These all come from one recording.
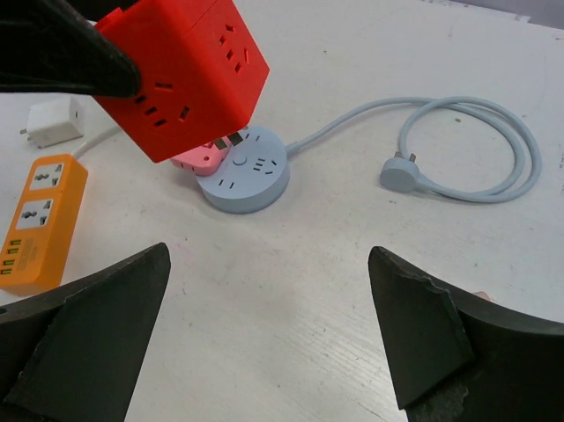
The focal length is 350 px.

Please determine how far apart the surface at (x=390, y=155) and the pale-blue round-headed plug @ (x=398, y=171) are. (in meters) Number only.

0.057

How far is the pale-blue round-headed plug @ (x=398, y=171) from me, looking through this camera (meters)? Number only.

0.337

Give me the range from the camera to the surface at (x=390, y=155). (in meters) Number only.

0.387

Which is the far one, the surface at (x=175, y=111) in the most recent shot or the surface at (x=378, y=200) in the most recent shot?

surface at (x=378, y=200) in the most recent shot

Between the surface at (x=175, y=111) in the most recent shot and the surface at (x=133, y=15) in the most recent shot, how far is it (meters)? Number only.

0.038

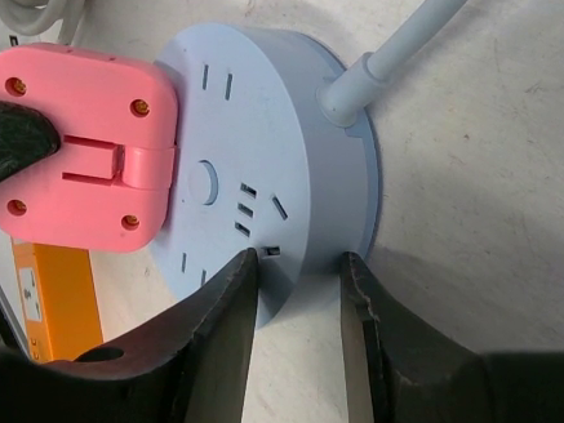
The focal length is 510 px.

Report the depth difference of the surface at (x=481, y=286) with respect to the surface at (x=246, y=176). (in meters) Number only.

-0.021

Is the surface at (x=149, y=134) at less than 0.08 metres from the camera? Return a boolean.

false

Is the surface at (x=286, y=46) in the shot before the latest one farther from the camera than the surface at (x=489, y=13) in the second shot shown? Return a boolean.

true

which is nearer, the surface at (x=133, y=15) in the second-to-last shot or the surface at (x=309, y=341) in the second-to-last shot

surface at (x=133, y=15) in the second-to-last shot

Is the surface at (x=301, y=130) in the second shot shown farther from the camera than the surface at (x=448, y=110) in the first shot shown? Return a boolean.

false

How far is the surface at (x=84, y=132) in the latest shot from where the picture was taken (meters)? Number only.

0.164

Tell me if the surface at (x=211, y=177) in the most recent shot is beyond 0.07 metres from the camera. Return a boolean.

true

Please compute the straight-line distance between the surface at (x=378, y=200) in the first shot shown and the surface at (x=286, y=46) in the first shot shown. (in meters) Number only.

0.290

